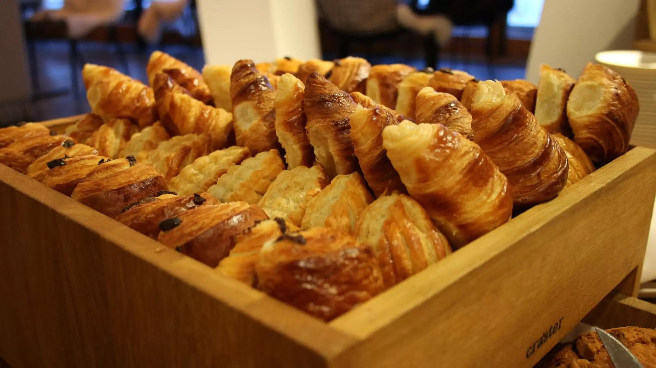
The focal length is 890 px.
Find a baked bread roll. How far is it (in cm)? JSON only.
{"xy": [449, 179], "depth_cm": 56.7}
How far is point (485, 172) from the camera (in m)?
0.58
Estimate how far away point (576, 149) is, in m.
0.74
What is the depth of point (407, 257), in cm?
55.3
